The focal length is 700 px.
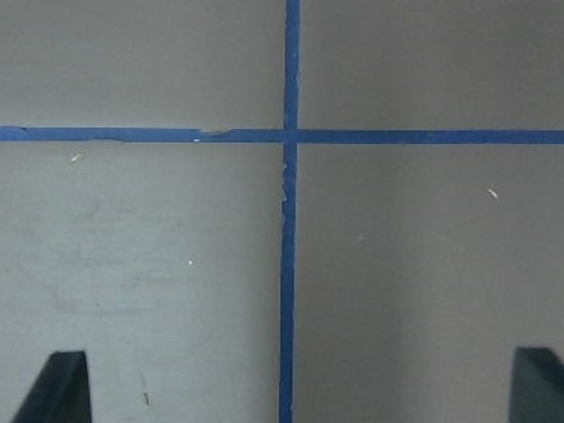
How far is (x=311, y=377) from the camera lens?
52.4 cm

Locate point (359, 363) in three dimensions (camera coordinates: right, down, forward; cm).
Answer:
(5.7, 11.2, 52.5)

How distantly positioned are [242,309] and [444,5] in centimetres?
26.2

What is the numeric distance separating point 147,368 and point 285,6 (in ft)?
0.917

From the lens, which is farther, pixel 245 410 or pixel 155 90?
pixel 245 410

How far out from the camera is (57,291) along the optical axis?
50.4 cm

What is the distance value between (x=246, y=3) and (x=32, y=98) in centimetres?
16.6

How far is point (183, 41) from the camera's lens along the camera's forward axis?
1.604 ft

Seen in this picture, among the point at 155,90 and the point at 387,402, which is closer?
the point at 155,90

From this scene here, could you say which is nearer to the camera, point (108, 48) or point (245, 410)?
point (108, 48)

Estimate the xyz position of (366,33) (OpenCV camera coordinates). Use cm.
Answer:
(6.0, -12.6, 49.7)

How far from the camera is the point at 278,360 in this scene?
521 millimetres

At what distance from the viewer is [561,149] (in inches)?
20.31

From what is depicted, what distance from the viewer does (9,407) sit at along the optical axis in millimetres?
512

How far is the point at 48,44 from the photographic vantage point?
0.483 meters

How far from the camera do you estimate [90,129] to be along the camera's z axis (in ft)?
1.611

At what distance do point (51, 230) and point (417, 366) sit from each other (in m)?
0.286

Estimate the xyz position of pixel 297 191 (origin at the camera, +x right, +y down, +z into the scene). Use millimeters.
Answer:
(11, -15, 507)

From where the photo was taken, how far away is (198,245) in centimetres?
50.7

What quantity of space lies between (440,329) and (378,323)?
0.151ft

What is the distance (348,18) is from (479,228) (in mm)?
179
